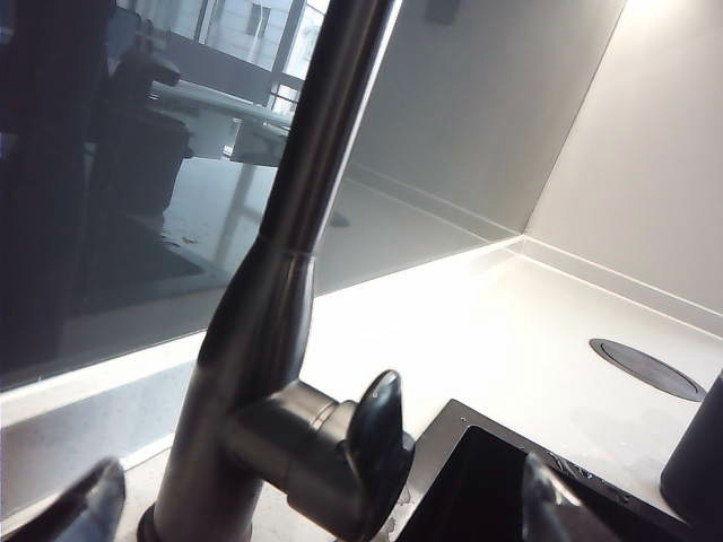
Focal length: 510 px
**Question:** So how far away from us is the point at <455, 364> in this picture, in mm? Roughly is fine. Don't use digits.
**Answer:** five hundred twenty-eight millimetres

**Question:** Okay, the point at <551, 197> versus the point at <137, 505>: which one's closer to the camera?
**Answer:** the point at <137, 505>

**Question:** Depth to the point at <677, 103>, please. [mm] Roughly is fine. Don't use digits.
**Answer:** one thousand one hundred twenty-seven millimetres

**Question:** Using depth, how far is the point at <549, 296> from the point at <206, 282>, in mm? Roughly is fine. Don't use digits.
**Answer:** eight hundred twenty-seven millimetres

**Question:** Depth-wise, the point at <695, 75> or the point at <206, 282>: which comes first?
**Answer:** the point at <206, 282>

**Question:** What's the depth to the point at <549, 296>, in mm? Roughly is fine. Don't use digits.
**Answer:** nine hundred ninety-nine millimetres

